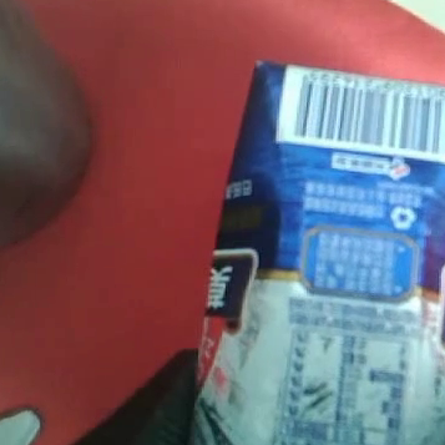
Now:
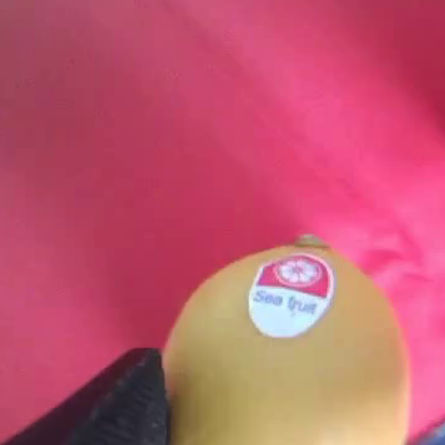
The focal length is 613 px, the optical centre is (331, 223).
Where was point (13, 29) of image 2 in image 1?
out of view
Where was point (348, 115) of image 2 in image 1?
out of view
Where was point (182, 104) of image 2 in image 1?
out of view
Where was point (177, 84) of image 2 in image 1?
out of view
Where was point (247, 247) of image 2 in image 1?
out of view
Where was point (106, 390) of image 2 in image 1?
on the gripper
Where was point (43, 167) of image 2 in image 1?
out of view
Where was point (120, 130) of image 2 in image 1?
out of view
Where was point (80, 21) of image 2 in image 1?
out of view
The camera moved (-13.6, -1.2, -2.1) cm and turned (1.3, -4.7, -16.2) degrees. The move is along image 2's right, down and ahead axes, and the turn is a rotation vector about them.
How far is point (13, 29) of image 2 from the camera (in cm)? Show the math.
Same point in image 1: out of view, so can't triangulate
Estimated depth: about 19.5 cm
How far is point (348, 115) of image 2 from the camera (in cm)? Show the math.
Same point in image 1: out of view, so can't triangulate
Estimated depth: about 18.7 cm
